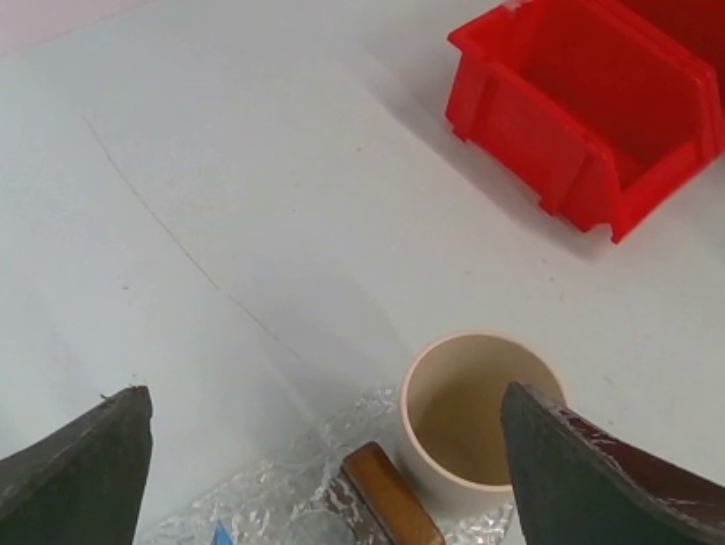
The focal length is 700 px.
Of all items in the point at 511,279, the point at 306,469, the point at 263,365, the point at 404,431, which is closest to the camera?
the point at 404,431

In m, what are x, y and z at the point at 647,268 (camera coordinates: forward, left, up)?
(0.502, -0.202, 0.002)

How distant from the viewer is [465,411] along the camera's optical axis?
38.0 centimetres

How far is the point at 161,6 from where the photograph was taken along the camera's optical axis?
608 mm

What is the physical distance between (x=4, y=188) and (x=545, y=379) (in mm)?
390

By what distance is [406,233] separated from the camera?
0.50 meters

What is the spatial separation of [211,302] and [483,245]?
193 millimetres

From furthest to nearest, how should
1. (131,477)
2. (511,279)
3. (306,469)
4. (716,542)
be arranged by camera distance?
(511,279)
(306,469)
(131,477)
(716,542)

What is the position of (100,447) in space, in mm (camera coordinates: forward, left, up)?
(112, 44, -29)

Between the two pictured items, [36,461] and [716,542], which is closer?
[716,542]

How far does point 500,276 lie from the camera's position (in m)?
0.49

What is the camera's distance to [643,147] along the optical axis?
55.4 cm

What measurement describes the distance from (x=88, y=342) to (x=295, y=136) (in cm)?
22.0

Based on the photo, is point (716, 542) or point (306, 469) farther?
point (306, 469)

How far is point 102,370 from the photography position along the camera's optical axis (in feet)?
1.37

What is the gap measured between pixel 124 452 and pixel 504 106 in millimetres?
430

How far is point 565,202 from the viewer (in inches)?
19.95

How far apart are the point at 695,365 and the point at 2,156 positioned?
0.50m

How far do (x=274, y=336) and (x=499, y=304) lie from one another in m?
0.15

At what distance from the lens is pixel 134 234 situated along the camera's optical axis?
47.5cm

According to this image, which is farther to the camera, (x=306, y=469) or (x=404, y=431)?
(x=306, y=469)

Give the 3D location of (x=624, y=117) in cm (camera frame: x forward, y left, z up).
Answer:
(55.4, -20.2, 11.9)

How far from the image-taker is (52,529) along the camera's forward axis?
0.09m
